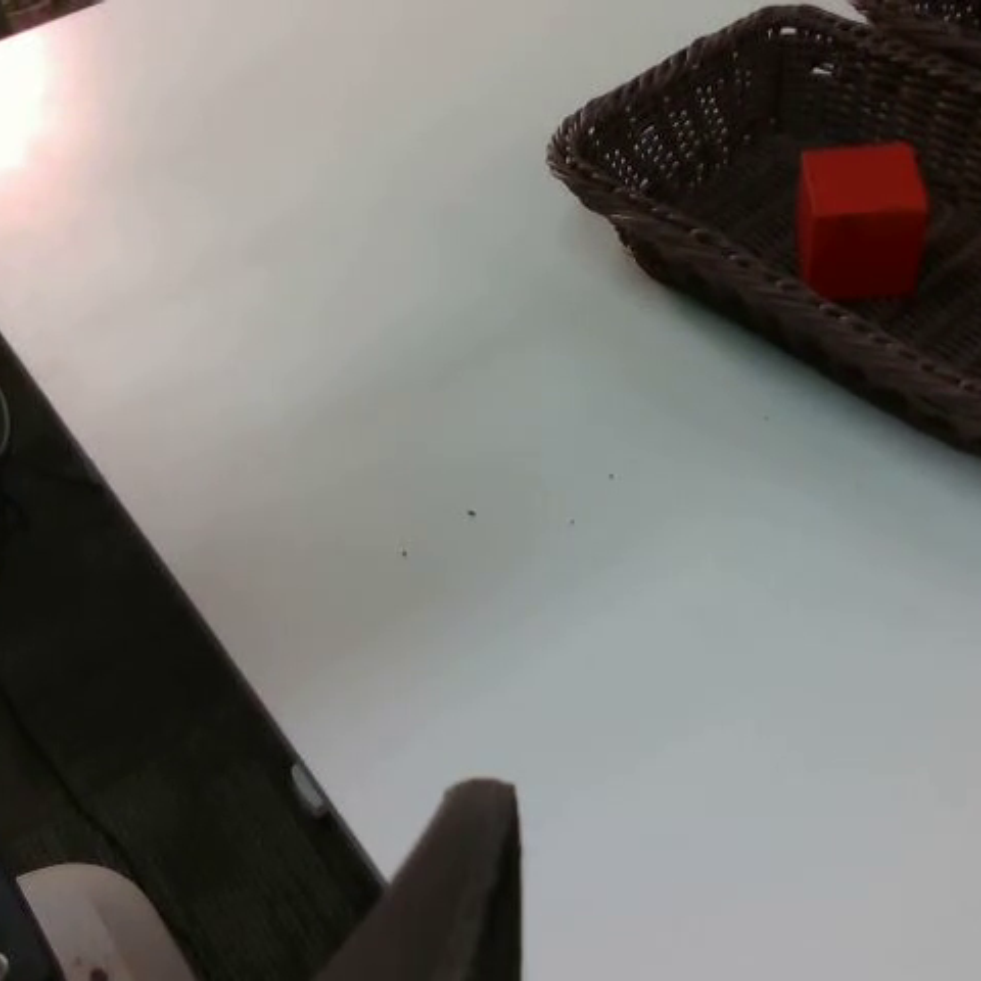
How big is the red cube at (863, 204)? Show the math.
True span ≈ 6.7 cm
Opposite edges: (863, 148), (863, 297)
Span in pixels = 297 - 148 = 149 px
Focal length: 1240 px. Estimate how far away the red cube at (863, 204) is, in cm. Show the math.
Depth = focal length * true span / span in pixels = 1240 * 6.7 / 149 = 55.8 cm
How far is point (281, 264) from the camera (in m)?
0.661
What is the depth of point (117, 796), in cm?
147.3
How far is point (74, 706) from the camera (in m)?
1.565
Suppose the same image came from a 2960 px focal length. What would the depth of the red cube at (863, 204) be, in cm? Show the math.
Depth = focal length * true span / span in pixels = 2960 * 6.7 / 149 = 133.1 cm
